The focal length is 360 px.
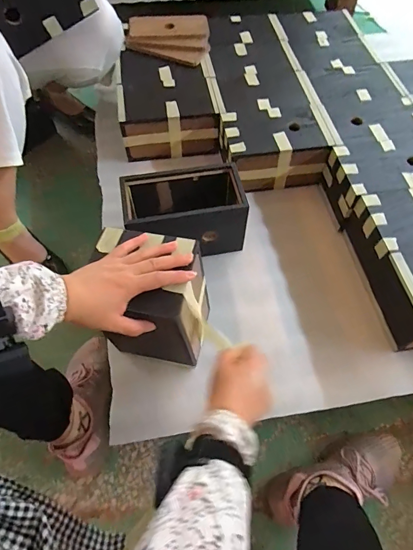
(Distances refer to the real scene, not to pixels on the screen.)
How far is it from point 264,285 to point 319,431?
0.983 feet

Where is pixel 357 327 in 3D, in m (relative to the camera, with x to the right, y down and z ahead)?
(0.286, 0.099, 0.669)

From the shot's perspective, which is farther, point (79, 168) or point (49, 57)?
point (79, 168)

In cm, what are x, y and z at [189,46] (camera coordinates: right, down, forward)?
(-4.1, -56.4, 88.5)

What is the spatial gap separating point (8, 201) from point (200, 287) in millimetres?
460

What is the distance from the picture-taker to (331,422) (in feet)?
2.255

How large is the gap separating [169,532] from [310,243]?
605 mm

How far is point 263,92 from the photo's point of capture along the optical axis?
825mm

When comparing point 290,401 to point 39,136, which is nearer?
point 290,401

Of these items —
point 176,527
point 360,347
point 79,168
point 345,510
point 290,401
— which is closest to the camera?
point 176,527

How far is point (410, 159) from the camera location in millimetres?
709

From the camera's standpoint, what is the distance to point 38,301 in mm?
361

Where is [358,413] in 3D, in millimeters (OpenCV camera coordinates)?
(298, 273, 693)

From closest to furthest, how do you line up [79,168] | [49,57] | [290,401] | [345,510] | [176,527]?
[176,527] < [345,510] < [290,401] < [49,57] < [79,168]

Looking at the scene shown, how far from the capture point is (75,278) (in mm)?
415

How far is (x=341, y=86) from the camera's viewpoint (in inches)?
32.98

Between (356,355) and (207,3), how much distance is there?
1311mm

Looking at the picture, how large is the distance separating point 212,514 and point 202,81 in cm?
85.7

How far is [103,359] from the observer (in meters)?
0.705

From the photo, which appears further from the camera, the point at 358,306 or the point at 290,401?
the point at 358,306

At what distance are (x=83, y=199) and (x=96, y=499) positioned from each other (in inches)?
28.35

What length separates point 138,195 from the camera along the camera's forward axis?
669 millimetres

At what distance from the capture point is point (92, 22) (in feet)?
2.348
